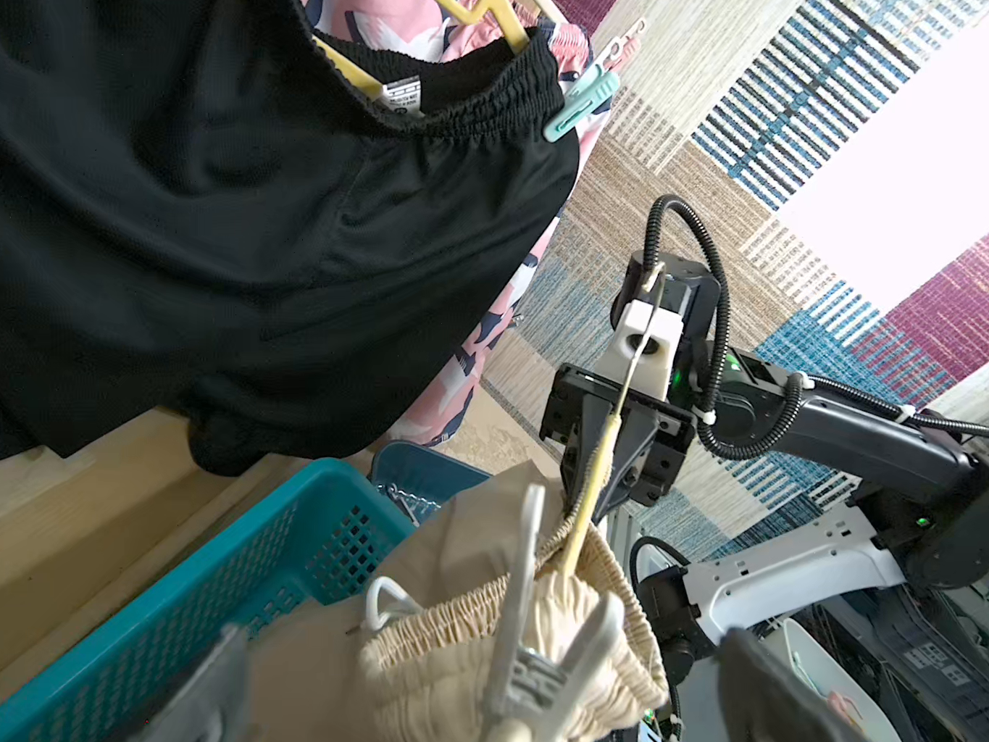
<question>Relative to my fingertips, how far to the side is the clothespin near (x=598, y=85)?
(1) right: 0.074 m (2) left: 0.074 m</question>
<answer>1</answer>
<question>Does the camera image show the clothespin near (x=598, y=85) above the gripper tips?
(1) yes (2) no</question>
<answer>1</answer>
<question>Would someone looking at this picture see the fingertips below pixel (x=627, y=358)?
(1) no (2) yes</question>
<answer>2</answer>
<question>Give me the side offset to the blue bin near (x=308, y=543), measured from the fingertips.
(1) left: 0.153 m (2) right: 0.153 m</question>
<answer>1</answer>
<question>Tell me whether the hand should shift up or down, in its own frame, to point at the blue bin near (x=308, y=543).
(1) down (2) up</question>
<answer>1</answer>
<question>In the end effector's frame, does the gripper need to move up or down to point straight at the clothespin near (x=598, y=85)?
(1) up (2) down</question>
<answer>1</answer>
